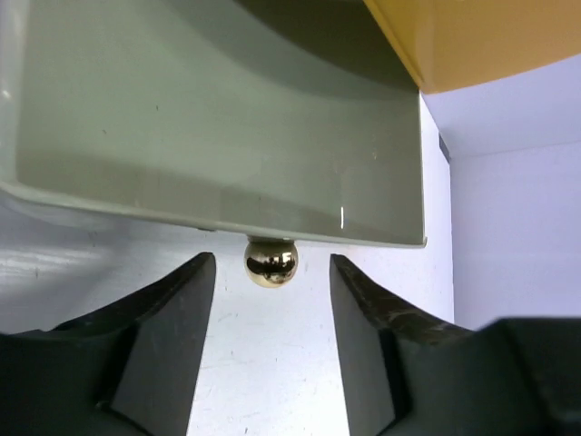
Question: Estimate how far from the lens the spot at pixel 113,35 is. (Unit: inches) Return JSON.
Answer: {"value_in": 5.5}

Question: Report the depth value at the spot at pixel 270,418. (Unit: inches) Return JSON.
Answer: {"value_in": 9.1}

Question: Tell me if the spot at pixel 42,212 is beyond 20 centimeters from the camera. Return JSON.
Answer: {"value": false}

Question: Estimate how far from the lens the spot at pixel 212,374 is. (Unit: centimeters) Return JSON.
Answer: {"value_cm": 19.3}

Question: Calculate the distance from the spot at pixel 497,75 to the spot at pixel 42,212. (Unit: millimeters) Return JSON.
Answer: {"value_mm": 237}

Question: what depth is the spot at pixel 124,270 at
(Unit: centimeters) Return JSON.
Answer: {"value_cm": 15.5}

